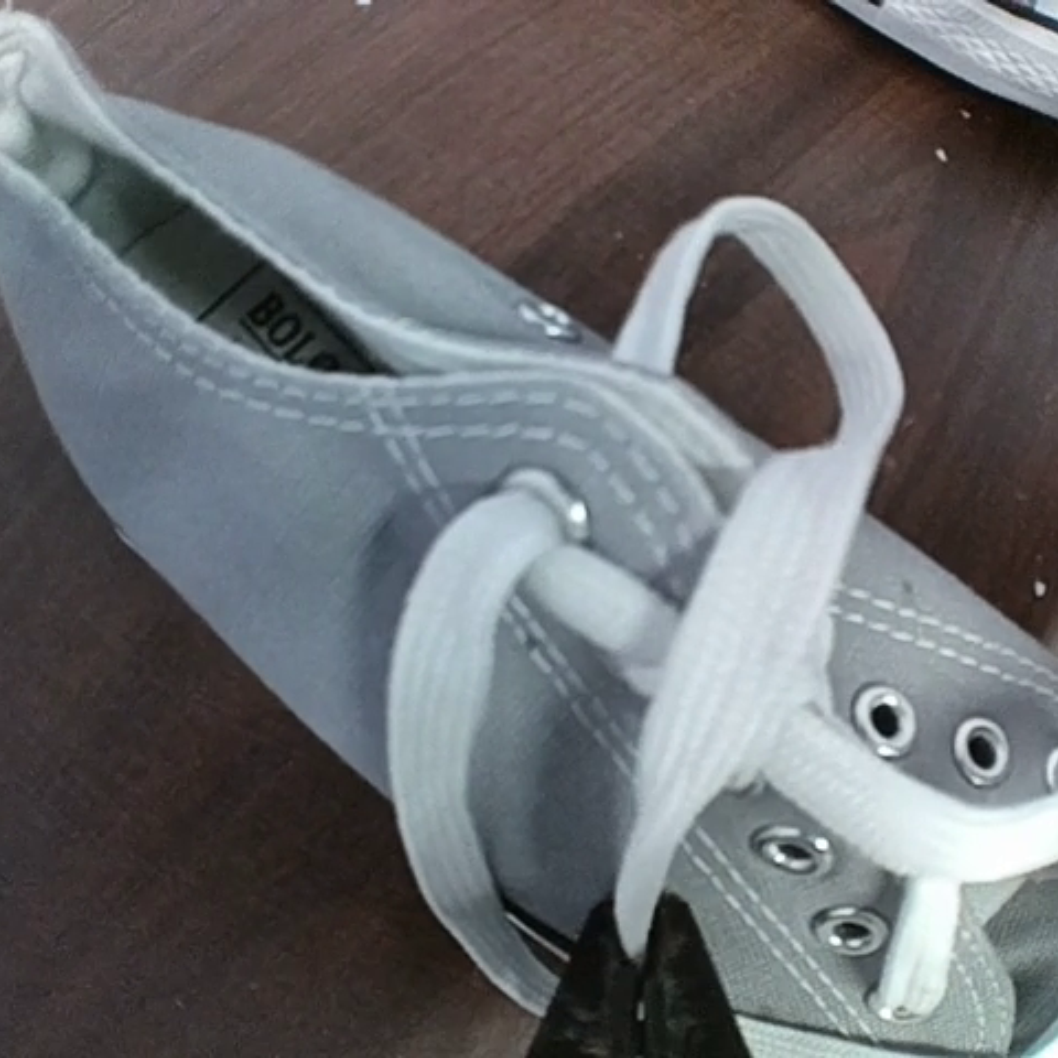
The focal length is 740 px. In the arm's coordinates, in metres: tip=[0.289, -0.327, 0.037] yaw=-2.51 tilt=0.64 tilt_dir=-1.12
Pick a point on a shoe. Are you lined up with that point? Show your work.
Shoe: at (629, 660)
Where the gripper would land if it went straight down: (618, 886)
Offset right in the picture ≈ -0.007 m
Offset up in the picture ≈ 0.036 m
Picture right, in the arm's axes = (cos(yaw), sin(yaw)) = (cos(-2.51), sin(-2.51)) = (-0.807, -0.590)
Picture up, in the arm's axes = (-sin(yaw), cos(yaw)) = (0.590, -0.807)
Move = offset right × picture right + offset up × picture up = -0.007 × (-0.807, -0.590) + 0.036 × (0.590, -0.807) = (0.027, -0.025) m
Goal = tip + move = (0.289, -0.327) + (0.027, -0.025) = (0.316, -0.352) m
Distance to move = √(0.027² + (-0.025)²) = 0.037 m
Lined up (within 0.02 m)? 0.037 ≥ 0.02, so no
